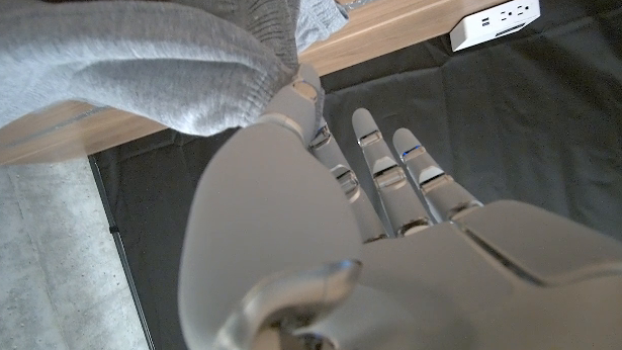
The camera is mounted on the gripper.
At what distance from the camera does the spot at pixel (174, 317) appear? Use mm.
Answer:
812 millimetres
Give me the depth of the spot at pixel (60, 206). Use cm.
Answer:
76.8 centimetres
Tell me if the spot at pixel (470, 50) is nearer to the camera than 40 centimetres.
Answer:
no
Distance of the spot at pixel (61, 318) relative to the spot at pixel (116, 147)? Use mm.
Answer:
549 millimetres
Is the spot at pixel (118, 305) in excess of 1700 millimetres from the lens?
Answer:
no
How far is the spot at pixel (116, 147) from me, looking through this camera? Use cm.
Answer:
79.4 centimetres
